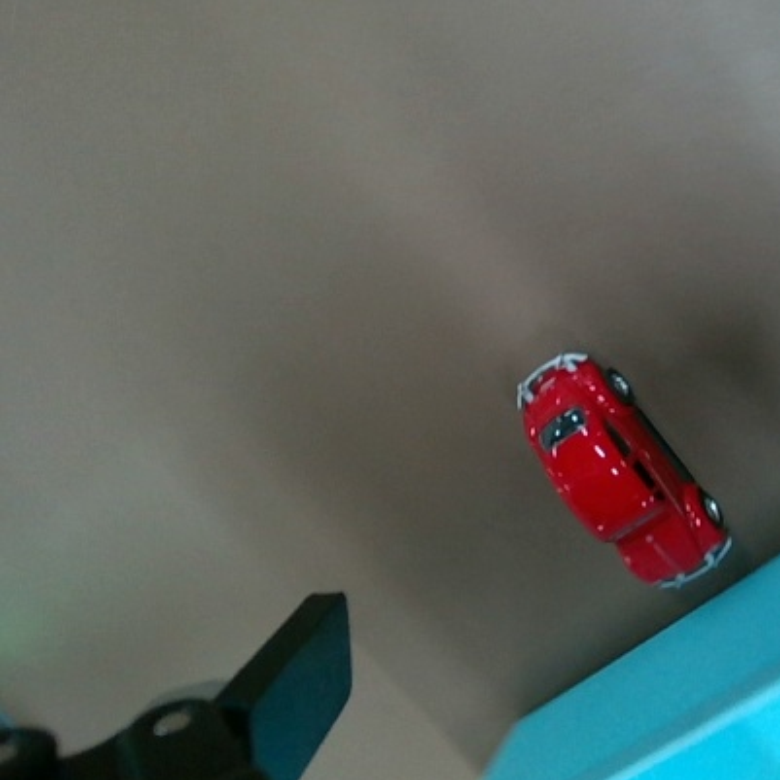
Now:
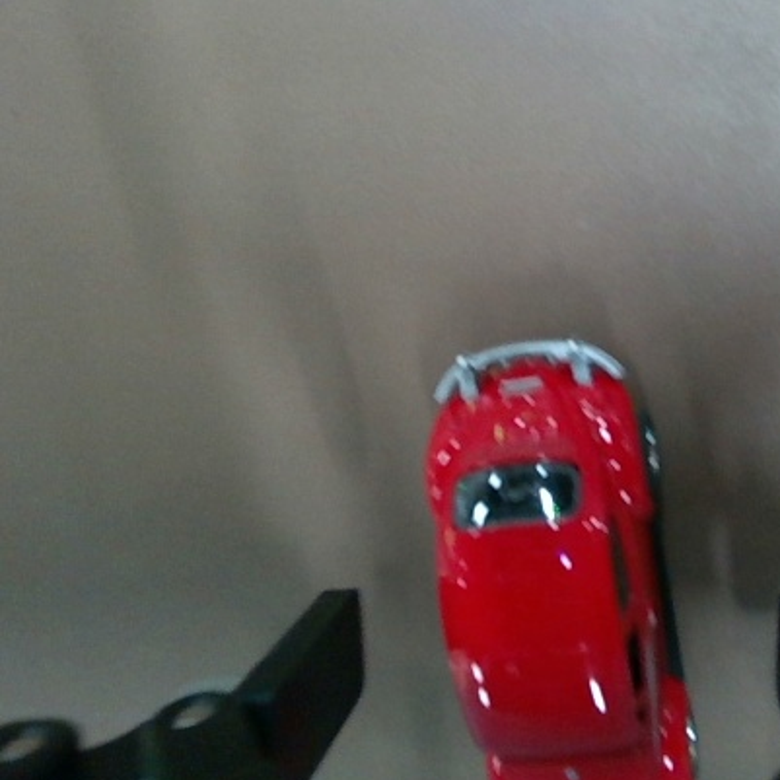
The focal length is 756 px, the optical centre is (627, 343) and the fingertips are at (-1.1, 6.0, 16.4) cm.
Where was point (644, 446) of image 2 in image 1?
[613, 383]
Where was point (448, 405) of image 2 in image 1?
[523, 407]
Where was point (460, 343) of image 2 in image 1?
[517, 378]
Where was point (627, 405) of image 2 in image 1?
[596, 369]
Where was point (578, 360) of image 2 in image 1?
[565, 362]
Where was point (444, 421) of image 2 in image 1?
[524, 415]
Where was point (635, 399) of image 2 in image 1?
[604, 369]
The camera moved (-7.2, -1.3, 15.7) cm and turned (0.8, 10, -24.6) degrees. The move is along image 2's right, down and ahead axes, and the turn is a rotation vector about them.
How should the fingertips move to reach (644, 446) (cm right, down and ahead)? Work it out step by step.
Match in image 1: (613, 383)
Lens distortion: small
With the camera's turn undone = (613, 383) rotated by (-0.8, -10, 24.6) degrees = (465, 356)
Disparity in x = 465 − 644 = -179 px
Pixels from centre = 465 − 627 = -162 px
Depth = (focal length × move right − pixels from centre × move ahead) / disparity = (756 × (-7.2) − (-162) × 15.7) / (-179) = (-5443.2 − (-2543.4)) / (-179) = -2899.8 / (-179) = 16.2 cm
Right of the camera = (x − centre x) × depth / focal length = (644 − 627) × 16.2 / 756 = 0.4 cm
Down from the camera = (y − centre y) × depth / focal length = (446 − 343) × 16.2 / 756 = 2.2 cm
Offset = (right, down, depth) − fingertips = (0.4, 2.2, 16.2) − (-1.1, 6.0, 16.4) = (1.5, -3.8, -0.2) cm
If I closed now, would that point be between the fingertips? no
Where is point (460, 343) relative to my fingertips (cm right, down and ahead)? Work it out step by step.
Match in image 1: (517, 378)
Lens distortion: small
With the camera's turn undone = (517, 378) rotated by (-0.8, -10, 24.6) degrees = (374, 310)
Disparity in x = 374 − 460 = -86 px
Pixels from centre = 374 − 627 = -253 px
Depth = (focal length × move right − pixels from centre × move ahead) / disparity = (756 × (-7.2) − (-253) × 15.7) / (-86) = (-5443.2 − (-3972.1)) / (-86) = -1471.1 / (-86) = 17.1 cm
Right of the camera = (x − centre x) × depth / focal length = (460 − 627) × 17.1 / 756 = -3.8 cm
Down from the camera = (y − centre y) × depth / focal length = (343 − 343) × 17.1 / 756 = 0.0 cm
Offset = (right, down, depth) − fingertips = (-3.8, 0.0, 17.1) − (-1.1, 6.0, 16.4) = (-2.7, -6.0, 0.7) cm
If I closed now, would that point be between the fingertips? no
